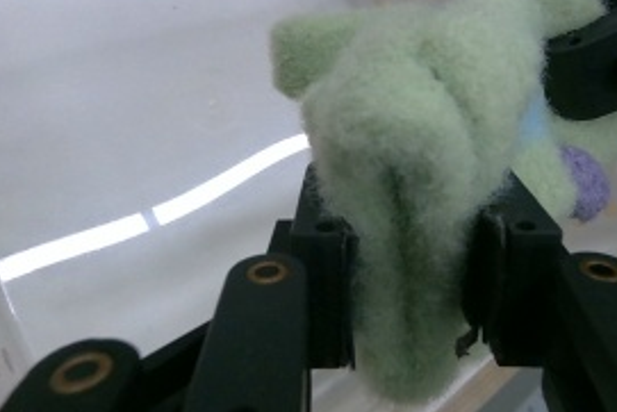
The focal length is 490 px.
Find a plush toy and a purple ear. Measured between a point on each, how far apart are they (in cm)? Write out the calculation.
Plush toy: at (413, 76), depth ≈ 7.6 cm
Purple ear: at (586, 171), depth ≈ 10.2 cm
Difference across the image ≈ 4.2 cm
Depth difference = 10.2 − 7.6 = 2.6 cm
Total distance = √(difference across the image² + depth difference²) = √(4.2² + 2.6²) = 4.9 cm
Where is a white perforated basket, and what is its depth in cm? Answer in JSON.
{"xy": [94, 144], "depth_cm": 19.1}
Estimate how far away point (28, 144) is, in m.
0.181
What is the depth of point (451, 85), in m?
0.077
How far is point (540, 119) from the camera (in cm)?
9.9
